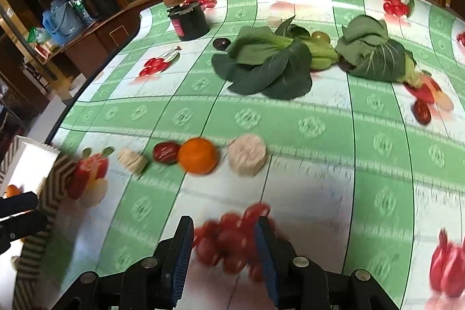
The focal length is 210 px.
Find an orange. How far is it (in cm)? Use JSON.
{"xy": [197, 156], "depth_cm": 15.4}
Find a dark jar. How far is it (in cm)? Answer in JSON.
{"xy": [187, 17], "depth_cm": 26.5}
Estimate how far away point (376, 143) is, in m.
0.14
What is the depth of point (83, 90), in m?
0.33
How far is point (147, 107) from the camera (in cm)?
23.9
